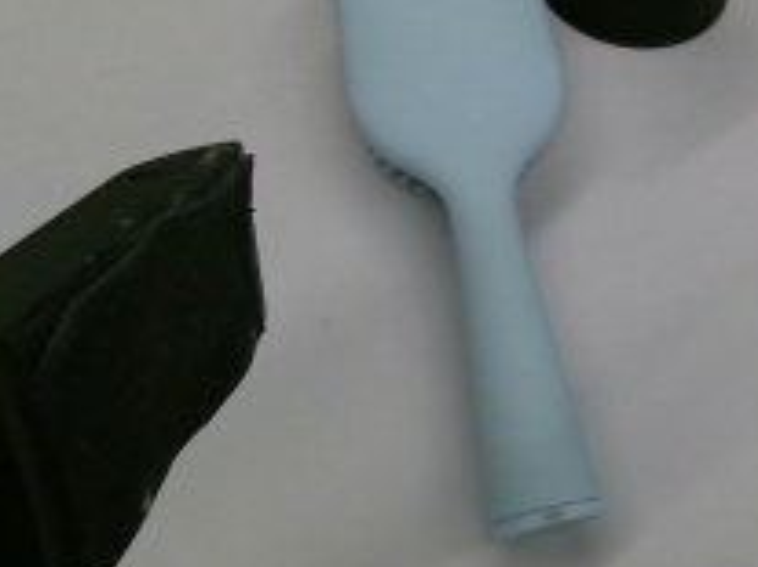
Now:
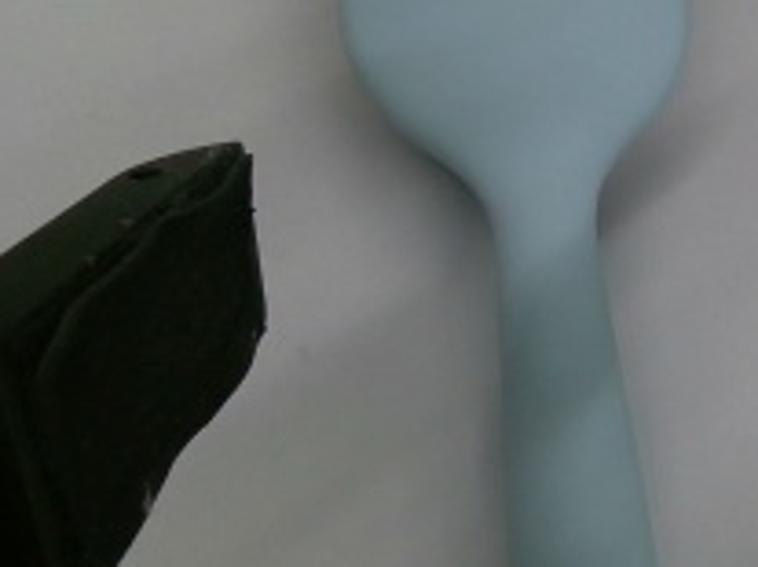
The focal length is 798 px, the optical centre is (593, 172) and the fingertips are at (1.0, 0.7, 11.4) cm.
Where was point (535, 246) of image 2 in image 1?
[475, 217]
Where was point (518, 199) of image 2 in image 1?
[461, 190]
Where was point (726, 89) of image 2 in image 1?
[607, 143]
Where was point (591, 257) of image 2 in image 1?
[515, 227]
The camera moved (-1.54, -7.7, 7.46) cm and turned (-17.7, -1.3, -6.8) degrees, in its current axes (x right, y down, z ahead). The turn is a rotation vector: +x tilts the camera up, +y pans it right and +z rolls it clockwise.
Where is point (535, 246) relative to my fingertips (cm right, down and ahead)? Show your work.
Same point in image 1: (475, 217)
Lens distortion: small
With the camera's turn undone = (475, 217) rotated by (17.7, 1.3, 6.8) degrees = (500, -47)
Parallax in y = -47 - 246 = -293 px
Pixels from centre = -47 - 172 = -219 px
Depth = (focal length * move down - pixels from centre * move ahead) / parallax = (798 * (-7.7) - (-219) * 7.46) / (-293) = (-6144.6 - (-1633.74)) / (-293) = -4510.86 / (-293) = 15.4 cm
Right of the camera = (x - centre x) * depth / focal length = (535 - 593) * 15.4 / 798 = -1.1 cm
Down from the camera = (y - centre y) * depth / focal length = (246 - 172) * 15.4 / 798 = 1.4 cm
Offset = (right, down, depth) - fingertips = (-1.1, 1.4, 15.4) - (1.0, 0.7, 11.4) = (-2.1, 0.7, 4.0) cm
If I closed now, would that point be between the fingertips? no
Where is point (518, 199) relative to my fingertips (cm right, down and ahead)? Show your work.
Same point in image 1: (461, 190)
Lens distortion: small
With the camera's turn undone = (461, 190) rotated by (17.7, 1.3, 6.8) degrees = (488, -78)
Parallax in y = -78 - 199 = -277 px
Pixels from centre = -78 - 172 = -250 px
Depth = (focal length * move down - pixels from centre * move ahead) / parallax = (798 * (-7.7) - (-250) * 7.46) / (-277) = (-6144.6 - (-1865)) / (-277) = -4279.6 / (-277) = 15.4 cm
Right of the camera = (x - centre x) * depth / focal length = (518 - 593) * 15.4 / 798 = -1.4 cm
Down from the camera = (y - centre y) * depth / focal length = (199 - 172) * 15.4 / 798 = 0.5 cm
Offset = (right, down, depth) - fingertips = (-1.4, 0.5, 15.4) - (1.0, 0.7, 11.4) = (-2.4, -0.2, 4.0) cm
If I closed now, would that point be between the fingertips? no
